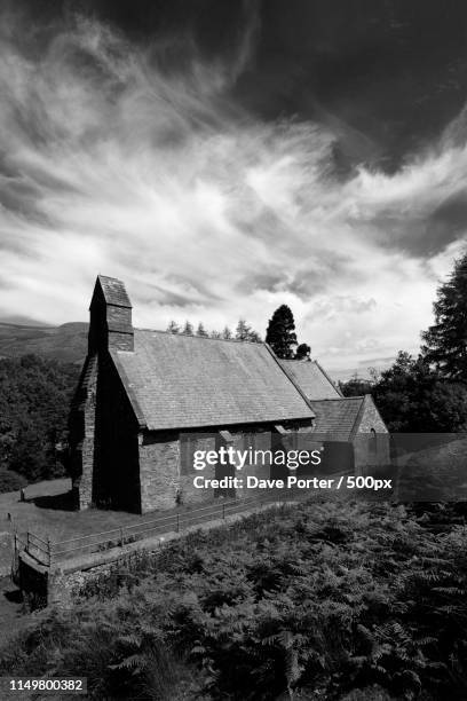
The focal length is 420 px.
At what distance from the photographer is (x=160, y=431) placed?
23.0 m

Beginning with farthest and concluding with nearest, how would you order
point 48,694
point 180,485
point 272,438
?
point 272,438
point 180,485
point 48,694

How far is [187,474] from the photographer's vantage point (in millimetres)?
24375

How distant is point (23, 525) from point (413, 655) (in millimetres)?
21107

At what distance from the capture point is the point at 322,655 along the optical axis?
7.02 meters

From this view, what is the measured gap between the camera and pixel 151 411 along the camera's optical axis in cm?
2341

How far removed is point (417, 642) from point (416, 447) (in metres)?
27.4

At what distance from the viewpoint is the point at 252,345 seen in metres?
35.6

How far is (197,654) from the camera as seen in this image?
802cm

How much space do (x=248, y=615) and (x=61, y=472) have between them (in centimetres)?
4661

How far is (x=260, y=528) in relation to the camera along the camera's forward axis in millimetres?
16641

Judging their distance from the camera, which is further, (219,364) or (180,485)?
(219,364)

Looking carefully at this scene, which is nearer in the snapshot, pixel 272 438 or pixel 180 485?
pixel 180 485

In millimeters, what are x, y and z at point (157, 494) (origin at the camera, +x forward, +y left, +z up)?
(22688, 4075, -7690)

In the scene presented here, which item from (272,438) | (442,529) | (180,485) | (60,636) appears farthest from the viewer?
(272,438)

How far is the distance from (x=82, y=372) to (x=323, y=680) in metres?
23.0

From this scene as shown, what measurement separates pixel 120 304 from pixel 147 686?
70.0 feet

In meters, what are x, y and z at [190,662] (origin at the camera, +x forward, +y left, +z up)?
(7.80, 0.79, -5.74)

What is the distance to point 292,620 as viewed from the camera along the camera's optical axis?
24.8 ft

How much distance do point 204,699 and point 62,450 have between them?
4711 centimetres

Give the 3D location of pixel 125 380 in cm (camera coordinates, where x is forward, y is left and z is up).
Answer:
(2384, 609, -171)

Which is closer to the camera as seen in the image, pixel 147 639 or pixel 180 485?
pixel 147 639

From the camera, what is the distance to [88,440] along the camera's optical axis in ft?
80.3
